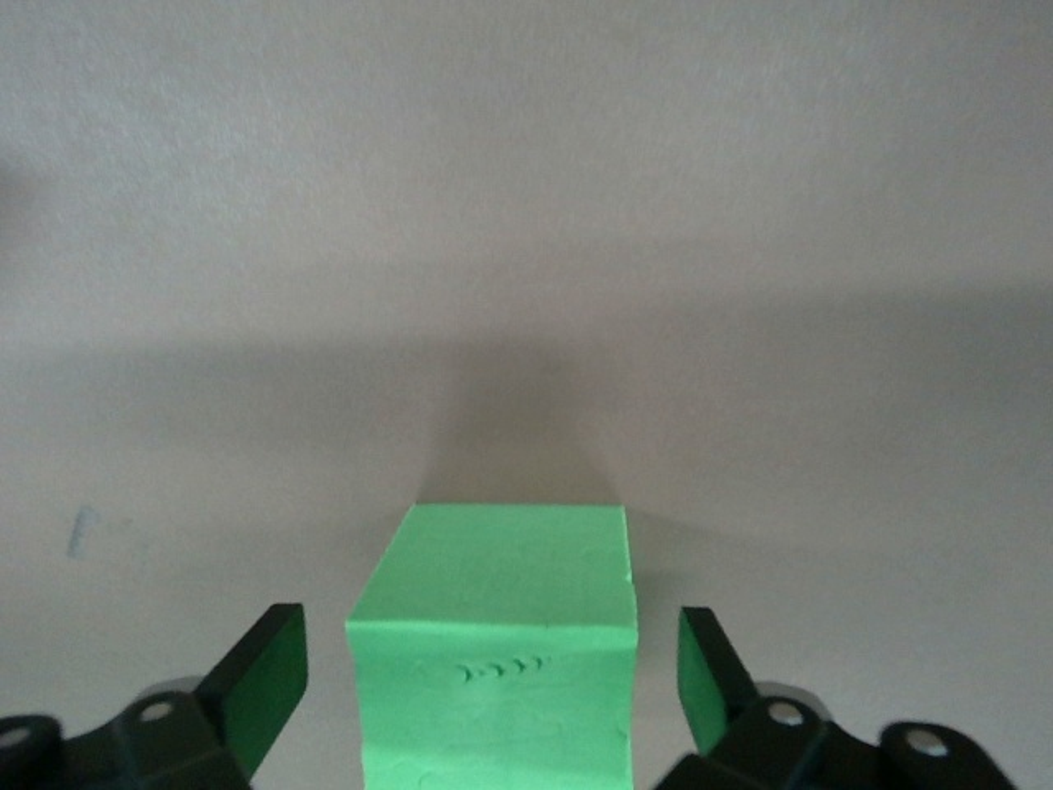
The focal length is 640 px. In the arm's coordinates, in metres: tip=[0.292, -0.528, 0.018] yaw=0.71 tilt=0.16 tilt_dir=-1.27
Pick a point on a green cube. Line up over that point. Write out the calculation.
Green cube: pixel (497, 660)
Where the gripper would land: (491, 643)
Gap right in the image ≈ 0.006 m
Gap up in the image ≈ 0.018 m (measured in the arm's xy plane; from this camera angle, the point appears below the landing spot)
Image right, in the arm's axes = (cos(yaw), sin(yaw)) = (cos(0.71), sin(0.71)) = (0.758, 0.652)
Image up, in the arm's axes = (-sin(yaw), cos(yaw)) = (-0.652, 0.758)
Move = gap right · image right + gap up · image up = 0.006 · (0.758, 0.652) + 0.018 · (-0.652, 0.758) = (-0.007, 0.018) m
New position = tip + move = (0.292, -0.528) + (-0.007, 0.018) = (0.285, -0.510) m
Length of the move = √((-0.007)² + 0.018²) = 0.019 m
Lined up to begin with (within 0.02 m)? 0.019 < 0.02, so yes
